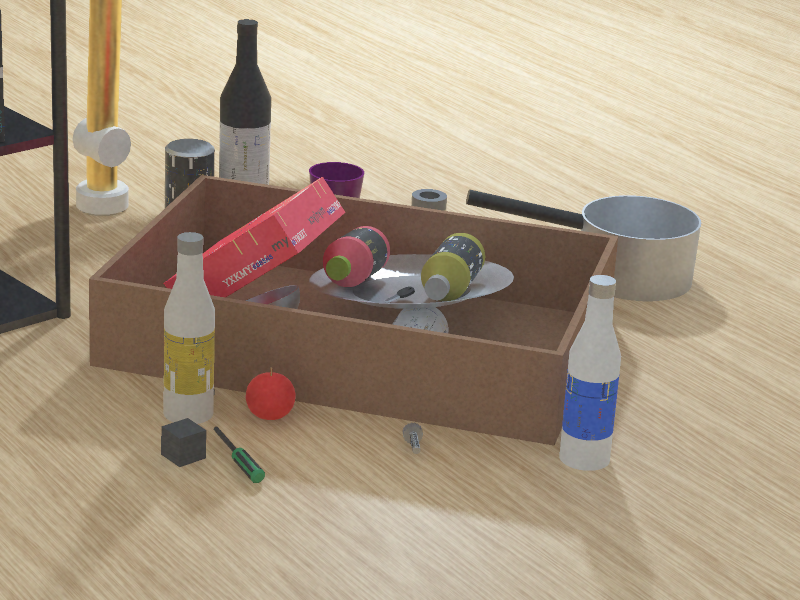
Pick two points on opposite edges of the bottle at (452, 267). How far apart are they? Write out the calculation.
True size ≈ 6.0 cm
Edge pixels: (433, 253), (470, 281)
Apparent size = sqrt((470 - 433)^2 + (281 - 253)^2) = 46 px
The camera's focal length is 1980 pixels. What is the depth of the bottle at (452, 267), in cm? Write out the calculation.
Distance from the camera = focal length * true size / apparent size = 1980 * 6.0 / 46 = 258.3 cm
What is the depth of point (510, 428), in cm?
238.3
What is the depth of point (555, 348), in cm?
262.1
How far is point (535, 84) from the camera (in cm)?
368.2
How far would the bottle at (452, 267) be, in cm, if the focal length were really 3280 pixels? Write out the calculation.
Distance from the camera = focal length * true size / apparent size = 3280 * 6.0 / 46 = 427.8 cm
